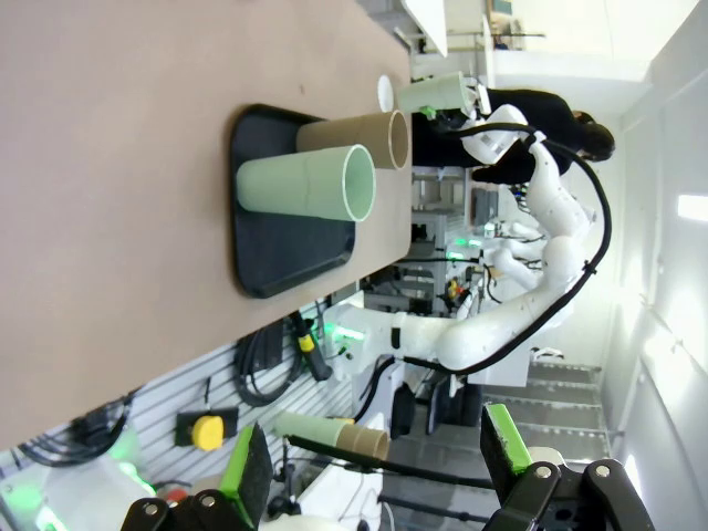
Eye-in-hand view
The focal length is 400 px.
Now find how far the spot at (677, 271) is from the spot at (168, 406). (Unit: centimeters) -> Around 370.5 centimeters, point to point.
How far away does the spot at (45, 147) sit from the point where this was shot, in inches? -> I'd say 10.1 inches.
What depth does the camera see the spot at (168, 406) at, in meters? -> Estimated at 0.585 meters.
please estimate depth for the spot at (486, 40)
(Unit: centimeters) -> I'd estimate 297.2 centimeters.
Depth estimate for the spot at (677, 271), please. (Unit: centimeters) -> 264.9 centimeters.
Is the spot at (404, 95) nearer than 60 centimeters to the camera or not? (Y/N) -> N
